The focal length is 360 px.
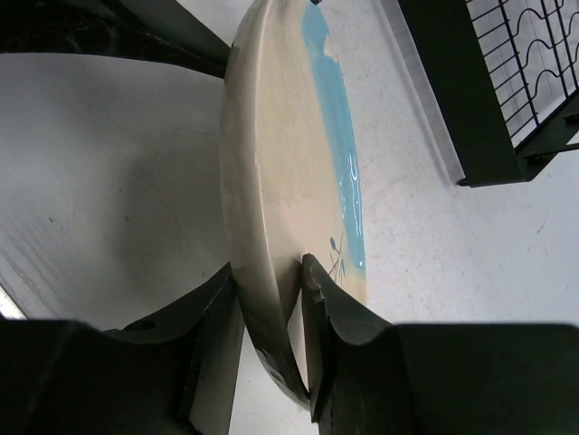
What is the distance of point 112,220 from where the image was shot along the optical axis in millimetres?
208

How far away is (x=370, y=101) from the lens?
0.304 m

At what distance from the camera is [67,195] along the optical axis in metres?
0.197

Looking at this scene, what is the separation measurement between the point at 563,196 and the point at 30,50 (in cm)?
57.4

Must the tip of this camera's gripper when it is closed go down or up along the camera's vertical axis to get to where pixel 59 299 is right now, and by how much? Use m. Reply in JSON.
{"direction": "down", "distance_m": 0.026}

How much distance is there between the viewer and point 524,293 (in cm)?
42.4

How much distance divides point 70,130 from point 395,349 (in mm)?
221

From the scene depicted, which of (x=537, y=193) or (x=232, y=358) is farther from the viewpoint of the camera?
(x=537, y=193)

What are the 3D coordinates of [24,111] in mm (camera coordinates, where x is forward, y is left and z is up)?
(187, 142, 59)

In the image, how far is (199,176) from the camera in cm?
23.2

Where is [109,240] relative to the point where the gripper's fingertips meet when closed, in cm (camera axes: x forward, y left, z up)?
(5.8, 10.0, 0.6)

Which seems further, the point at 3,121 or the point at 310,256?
the point at 3,121

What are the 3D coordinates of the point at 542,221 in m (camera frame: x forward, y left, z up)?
(0.444, -0.320, 0.002)

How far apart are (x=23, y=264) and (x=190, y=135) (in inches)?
4.66

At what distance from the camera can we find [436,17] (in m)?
0.274

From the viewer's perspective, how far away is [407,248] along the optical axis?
0.327 meters

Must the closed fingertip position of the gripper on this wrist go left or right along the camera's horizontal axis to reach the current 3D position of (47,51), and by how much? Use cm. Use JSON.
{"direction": "left", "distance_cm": 6.4}

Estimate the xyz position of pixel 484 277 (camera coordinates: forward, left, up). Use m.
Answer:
(0.385, -0.213, -0.060)

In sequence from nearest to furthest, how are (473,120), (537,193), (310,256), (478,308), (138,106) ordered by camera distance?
(310,256) → (138,106) → (473,120) → (478,308) → (537,193)

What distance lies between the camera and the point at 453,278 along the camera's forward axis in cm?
35.9

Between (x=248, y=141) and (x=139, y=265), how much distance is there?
0.483 ft

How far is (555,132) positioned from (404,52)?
19.1 centimetres

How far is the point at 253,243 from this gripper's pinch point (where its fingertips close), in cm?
4.5

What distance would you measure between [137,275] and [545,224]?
48.1 centimetres

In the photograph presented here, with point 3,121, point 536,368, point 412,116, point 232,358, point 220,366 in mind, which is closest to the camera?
point 536,368

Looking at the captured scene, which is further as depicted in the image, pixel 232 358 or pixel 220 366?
pixel 232 358

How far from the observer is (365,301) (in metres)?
0.298
